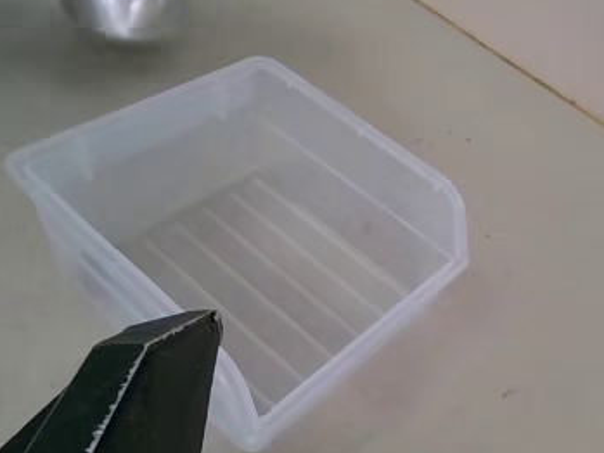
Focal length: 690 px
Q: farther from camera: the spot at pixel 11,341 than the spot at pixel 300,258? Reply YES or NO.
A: NO
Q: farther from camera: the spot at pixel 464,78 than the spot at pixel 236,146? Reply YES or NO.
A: YES
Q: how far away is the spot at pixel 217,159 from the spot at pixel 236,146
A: 0.4 inches
